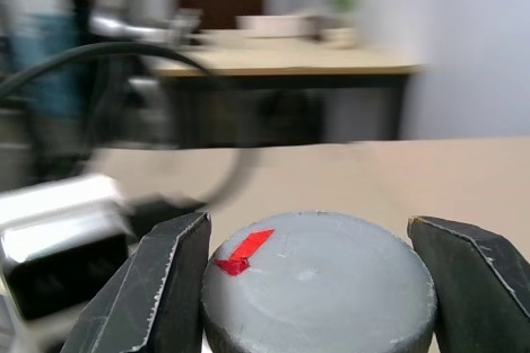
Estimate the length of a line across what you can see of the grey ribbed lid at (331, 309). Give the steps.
True size ≈ 4.2 cm
Endpoints: (202, 309), (435, 309)
Size in pixels = 435 − 202 = 233 px
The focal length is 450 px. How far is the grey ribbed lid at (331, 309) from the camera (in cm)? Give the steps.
Distance from the camera = focal length × true size / size in pixels = 450 × 4.2 / 233 = 8.1 cm
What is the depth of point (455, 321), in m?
0.080
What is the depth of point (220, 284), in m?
0.086
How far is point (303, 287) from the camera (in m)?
0.084
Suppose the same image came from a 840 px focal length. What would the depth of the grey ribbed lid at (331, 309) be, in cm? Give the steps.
Distance from the camera = focal length × true size / size in pixels = 840 × 4.2 / 233 = 15.1 cm
